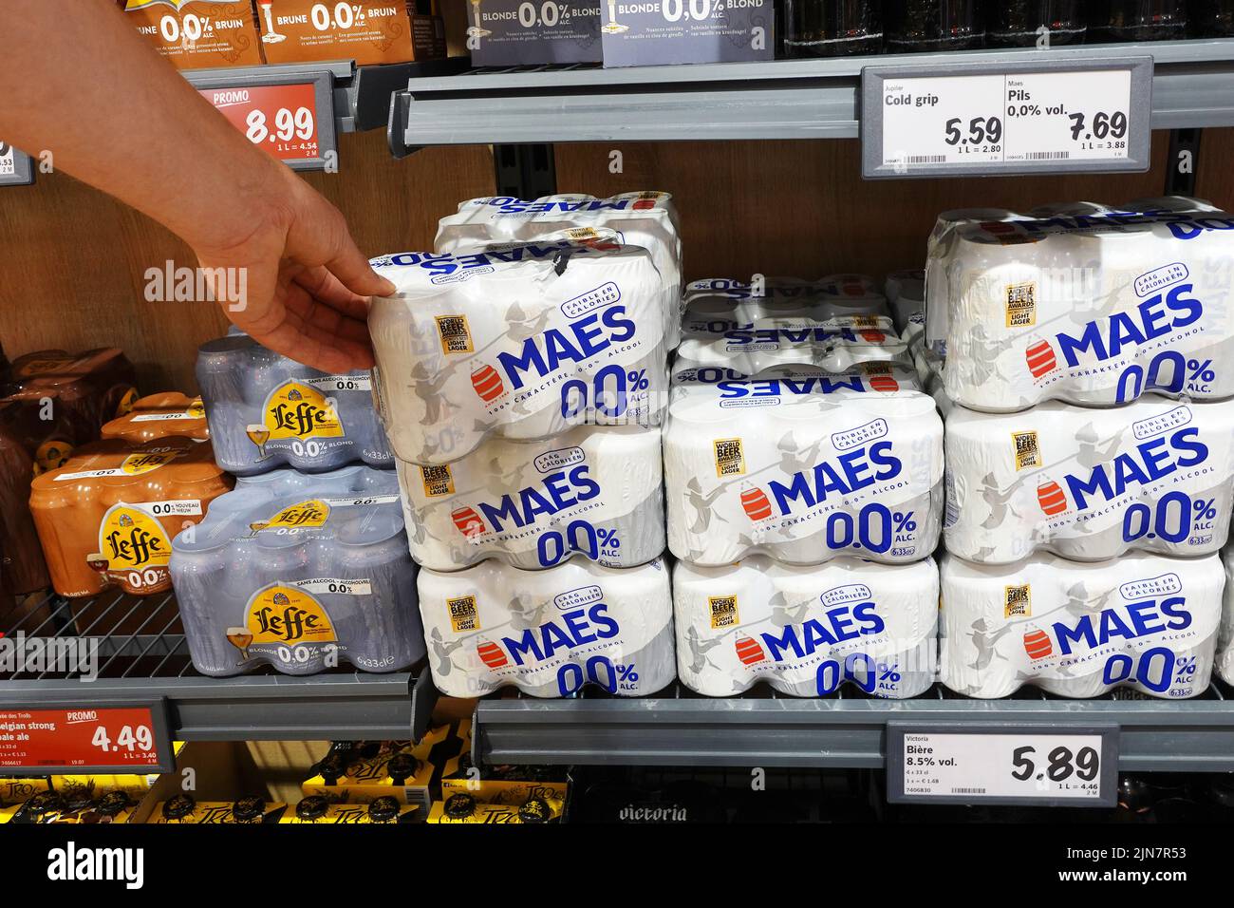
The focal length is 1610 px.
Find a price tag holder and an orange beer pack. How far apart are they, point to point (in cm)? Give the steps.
Price tag holder: pixel (1007, 118), depth ≈ 104.8 cm
Orange beer pack: pixel (121, 512), depth ≈ 135.3 cm
Gap in the image plane ≈ 72.4 cm
Depth gap = 135.3 − 104.8 = 30.5 cm
Straight-line distance = √(gap in the image plane² + depth gap²) = √(72.4² + 30.5²) = 78.6 cm
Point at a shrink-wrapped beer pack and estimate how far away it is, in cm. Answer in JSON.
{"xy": [514, 346], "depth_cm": 113.1}
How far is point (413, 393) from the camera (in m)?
1.142
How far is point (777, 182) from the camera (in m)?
1.500
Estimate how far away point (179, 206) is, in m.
1.018
